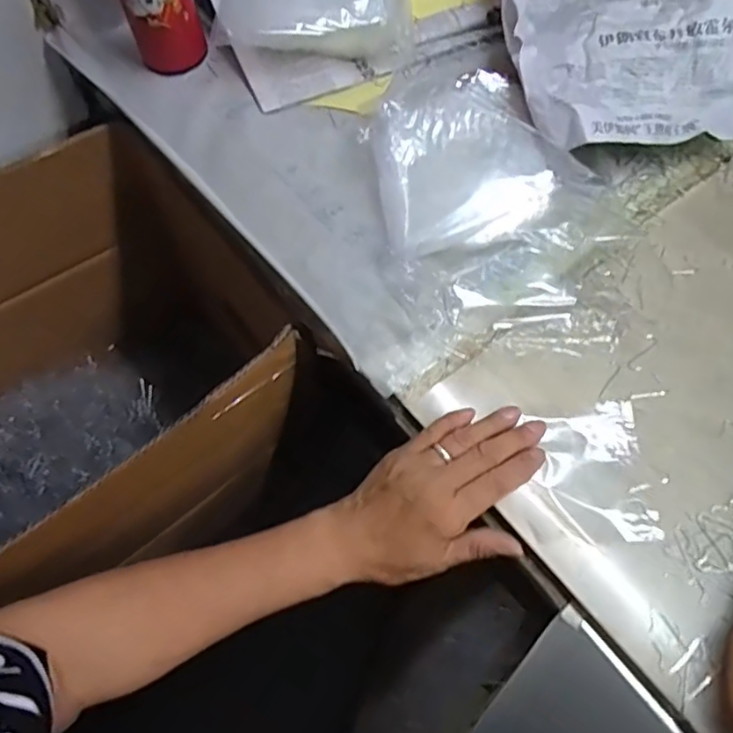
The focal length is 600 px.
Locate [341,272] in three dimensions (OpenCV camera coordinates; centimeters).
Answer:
(-2.0, -7.6, 48.5)

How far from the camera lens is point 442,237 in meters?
0.491

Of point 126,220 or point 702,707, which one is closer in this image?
point 702,707

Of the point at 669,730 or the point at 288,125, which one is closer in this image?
the point at 669,730

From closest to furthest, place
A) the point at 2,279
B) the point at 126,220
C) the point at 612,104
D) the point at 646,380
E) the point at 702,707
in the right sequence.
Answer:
the point at 702,707 → the point at 646,380 → the point at 612,104 → the point at 2,279 → the point at 126,220

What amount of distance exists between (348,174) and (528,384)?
23.6cm

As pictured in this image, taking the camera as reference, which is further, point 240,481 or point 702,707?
point 240,481

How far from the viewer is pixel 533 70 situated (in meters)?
0.508

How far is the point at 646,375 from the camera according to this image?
1.470 feet

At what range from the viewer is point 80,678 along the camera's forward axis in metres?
0.362

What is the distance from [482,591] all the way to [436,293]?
27.88 inches

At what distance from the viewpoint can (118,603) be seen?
14.92 inches

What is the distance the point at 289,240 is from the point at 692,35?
38.3 cm

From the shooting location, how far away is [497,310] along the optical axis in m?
0.473

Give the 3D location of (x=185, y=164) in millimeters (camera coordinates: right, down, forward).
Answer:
(-164, -182, 547)

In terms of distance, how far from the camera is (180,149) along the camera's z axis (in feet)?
1.818

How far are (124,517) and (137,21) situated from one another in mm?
449

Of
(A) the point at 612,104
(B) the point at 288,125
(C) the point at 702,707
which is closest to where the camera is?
(C) the point at 702,707

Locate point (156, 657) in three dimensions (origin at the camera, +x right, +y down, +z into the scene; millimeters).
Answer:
(-132, 183, 380)

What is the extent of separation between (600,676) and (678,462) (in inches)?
5.89

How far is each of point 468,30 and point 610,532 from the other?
507 millimetres

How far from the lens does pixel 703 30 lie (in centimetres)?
51.3

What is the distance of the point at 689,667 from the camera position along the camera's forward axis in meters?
0.359
